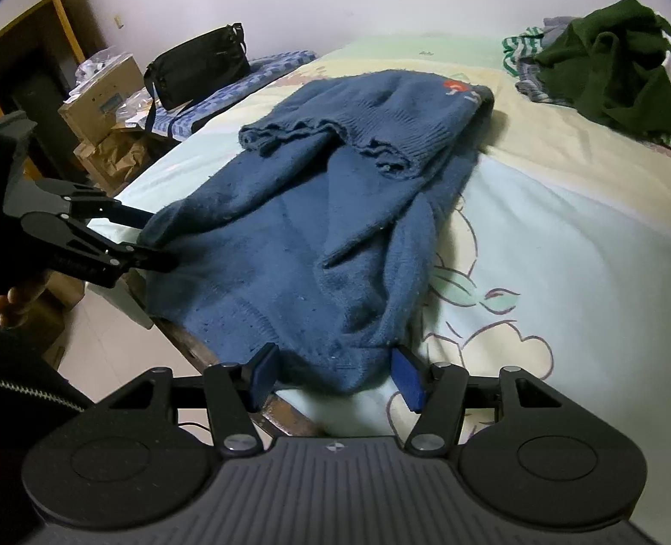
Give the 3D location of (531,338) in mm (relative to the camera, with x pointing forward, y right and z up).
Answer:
(154, 110, -37)

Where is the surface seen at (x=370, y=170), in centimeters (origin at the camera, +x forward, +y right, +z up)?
(23.6, 2.7, 7.8)

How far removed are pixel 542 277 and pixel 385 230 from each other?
10.7cm

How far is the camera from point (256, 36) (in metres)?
0.851

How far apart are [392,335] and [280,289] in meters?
0.084

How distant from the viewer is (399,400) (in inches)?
5.88

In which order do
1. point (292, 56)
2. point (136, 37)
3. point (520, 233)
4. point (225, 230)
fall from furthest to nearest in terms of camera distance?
1. point (136, 37)
2. point (292, 56)
3. point (225, 230)
4. point (520, 233)

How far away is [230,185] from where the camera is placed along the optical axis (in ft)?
0.890

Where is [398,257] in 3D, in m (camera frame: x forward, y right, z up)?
(0.175, 0.034, 0.008)

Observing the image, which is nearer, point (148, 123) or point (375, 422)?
point (375, 422)

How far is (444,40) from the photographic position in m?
0.559

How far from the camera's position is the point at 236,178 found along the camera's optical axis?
27.7 cm

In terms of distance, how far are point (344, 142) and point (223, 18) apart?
1071mm

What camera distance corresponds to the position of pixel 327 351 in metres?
0.163

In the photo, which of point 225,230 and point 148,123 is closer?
point 225,230

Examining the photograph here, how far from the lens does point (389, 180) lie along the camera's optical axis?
0.723 ft

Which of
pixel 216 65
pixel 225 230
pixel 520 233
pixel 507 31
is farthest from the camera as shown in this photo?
pixel 216 65

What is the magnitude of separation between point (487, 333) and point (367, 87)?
0.860 ft

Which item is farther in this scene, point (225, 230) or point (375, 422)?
point (225, 230)

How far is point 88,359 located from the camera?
1146 mm

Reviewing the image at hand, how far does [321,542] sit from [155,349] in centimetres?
130.4

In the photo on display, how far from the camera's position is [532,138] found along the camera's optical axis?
26.6 centimetres
